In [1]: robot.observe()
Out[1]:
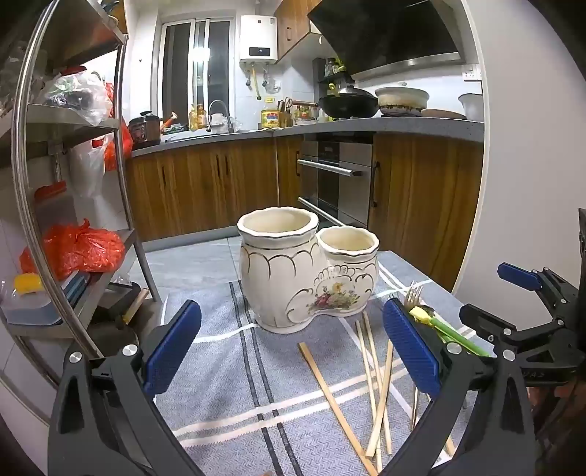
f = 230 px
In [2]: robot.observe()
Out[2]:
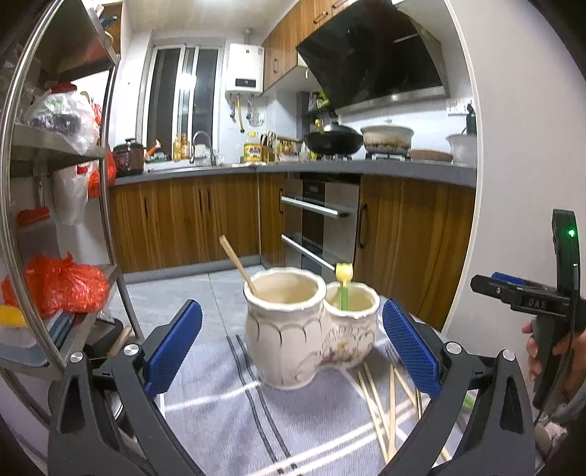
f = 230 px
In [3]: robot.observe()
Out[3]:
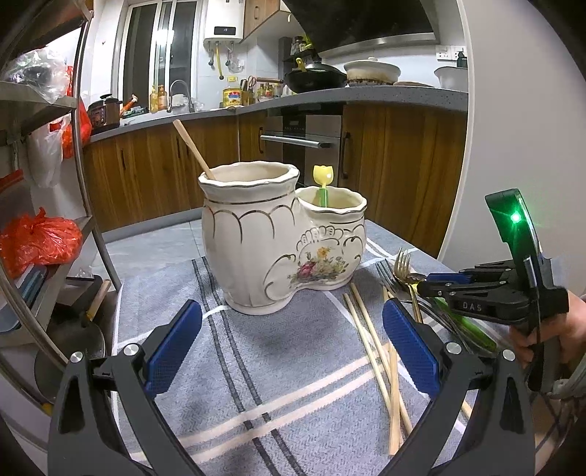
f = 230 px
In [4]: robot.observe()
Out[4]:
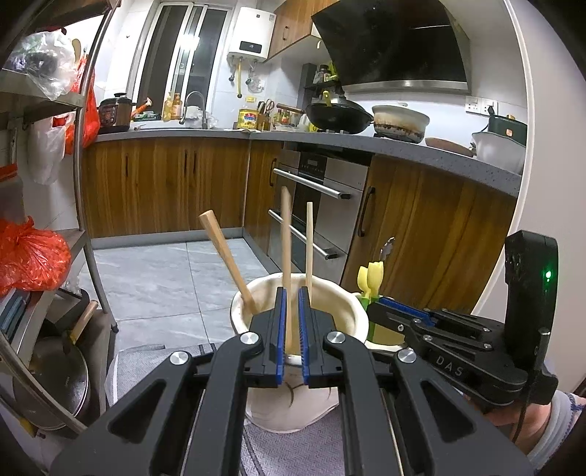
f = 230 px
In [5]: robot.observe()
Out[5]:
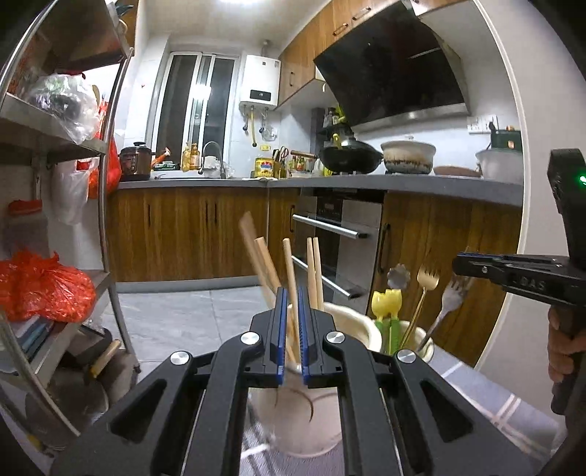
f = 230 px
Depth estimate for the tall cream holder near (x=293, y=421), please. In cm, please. 10.8 centimetres.
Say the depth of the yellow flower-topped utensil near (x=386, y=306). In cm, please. 21.1 centimetres.
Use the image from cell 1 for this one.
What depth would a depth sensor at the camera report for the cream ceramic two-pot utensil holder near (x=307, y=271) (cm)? 22.2 centimetres.
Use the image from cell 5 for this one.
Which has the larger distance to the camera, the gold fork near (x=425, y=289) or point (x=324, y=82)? Point (x=324, y=82).
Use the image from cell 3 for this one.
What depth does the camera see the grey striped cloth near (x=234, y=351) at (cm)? 17.5 centimetres.
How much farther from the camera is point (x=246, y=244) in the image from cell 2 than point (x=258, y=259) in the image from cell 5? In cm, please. 156.4 centimetres.
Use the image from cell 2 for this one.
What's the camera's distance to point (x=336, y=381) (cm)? 24.4 centimetres.
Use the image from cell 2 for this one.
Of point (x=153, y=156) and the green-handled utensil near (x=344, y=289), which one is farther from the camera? Point (x=153, y=156).
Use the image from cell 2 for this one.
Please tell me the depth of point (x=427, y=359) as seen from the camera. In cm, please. 6.4 centimetres.
